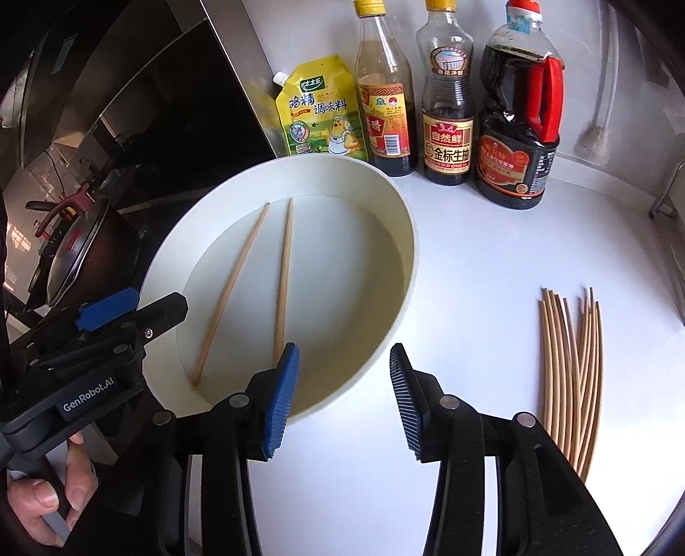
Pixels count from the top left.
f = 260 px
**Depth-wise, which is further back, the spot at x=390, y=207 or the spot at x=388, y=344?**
the spot at x=390, y=207

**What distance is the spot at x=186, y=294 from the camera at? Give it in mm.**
284 millimetres

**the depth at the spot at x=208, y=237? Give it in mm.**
309 millimetres

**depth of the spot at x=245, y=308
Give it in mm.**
252 millimetres

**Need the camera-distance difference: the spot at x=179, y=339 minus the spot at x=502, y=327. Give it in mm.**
45 millimetres

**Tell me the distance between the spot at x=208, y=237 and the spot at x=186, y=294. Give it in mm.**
82 millimetres

